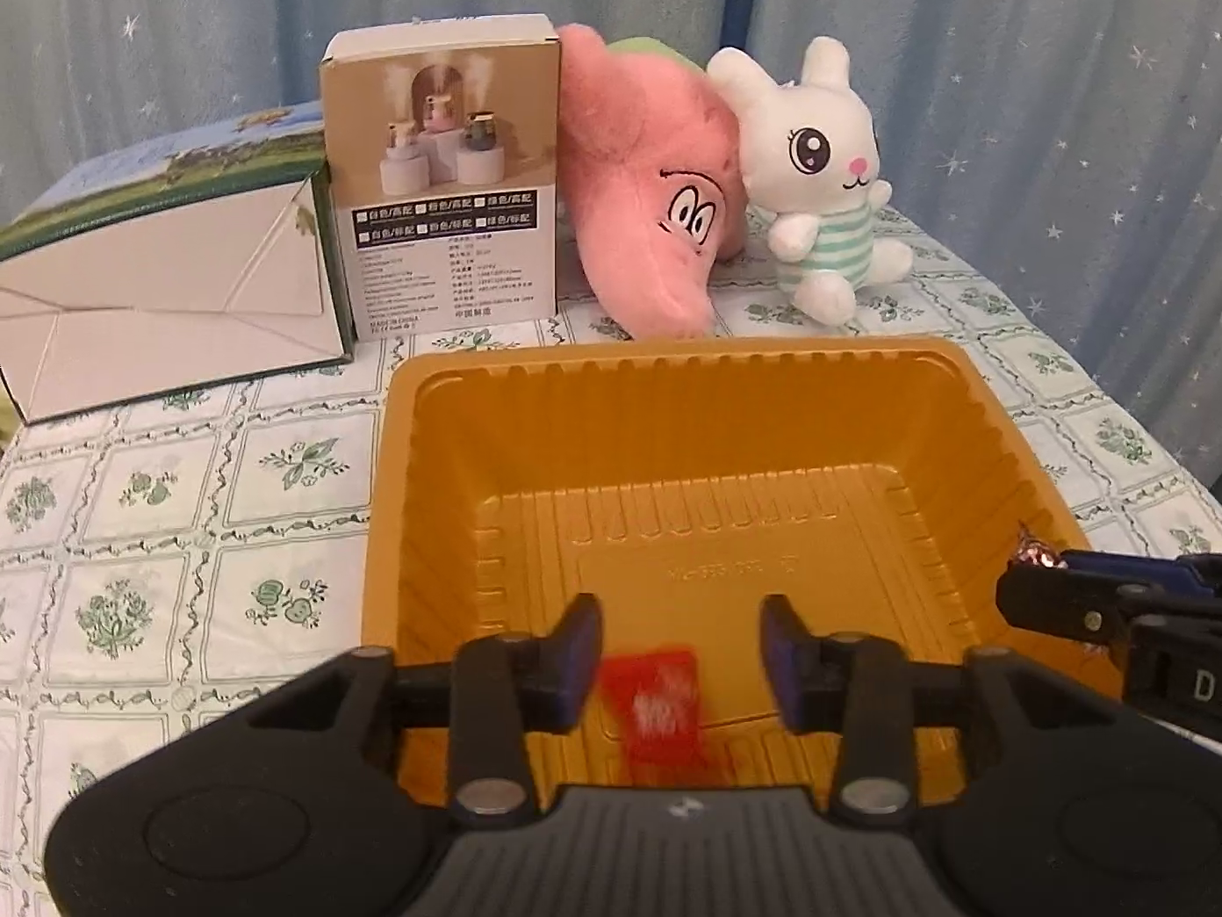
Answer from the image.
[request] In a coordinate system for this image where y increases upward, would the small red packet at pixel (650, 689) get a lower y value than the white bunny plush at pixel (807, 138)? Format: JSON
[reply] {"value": "yes"}
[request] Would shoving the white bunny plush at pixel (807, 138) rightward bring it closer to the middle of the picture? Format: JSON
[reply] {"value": "no"}
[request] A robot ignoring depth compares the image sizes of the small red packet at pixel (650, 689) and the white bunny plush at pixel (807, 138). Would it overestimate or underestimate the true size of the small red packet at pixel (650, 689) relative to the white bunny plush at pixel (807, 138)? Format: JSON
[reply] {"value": "overestimate"}
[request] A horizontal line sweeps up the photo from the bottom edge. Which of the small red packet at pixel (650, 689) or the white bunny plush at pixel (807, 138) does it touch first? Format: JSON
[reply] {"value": "the small red packet"}
